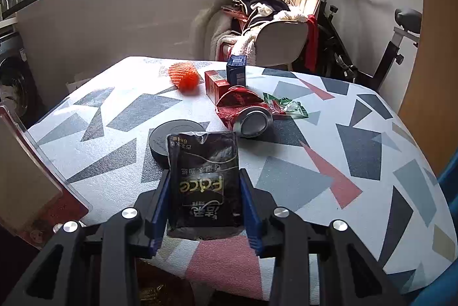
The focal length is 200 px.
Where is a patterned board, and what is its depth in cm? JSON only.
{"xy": [350, 162], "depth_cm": 26.0}
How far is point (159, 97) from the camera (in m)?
0.466
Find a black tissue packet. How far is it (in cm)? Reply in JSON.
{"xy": [205, 209], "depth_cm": 10.1}
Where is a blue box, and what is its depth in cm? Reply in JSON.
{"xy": [236, 72], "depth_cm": 39.0}
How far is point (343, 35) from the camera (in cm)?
113.8
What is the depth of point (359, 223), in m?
0.176
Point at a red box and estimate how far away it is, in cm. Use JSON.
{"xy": [216, 85], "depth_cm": 38.2}
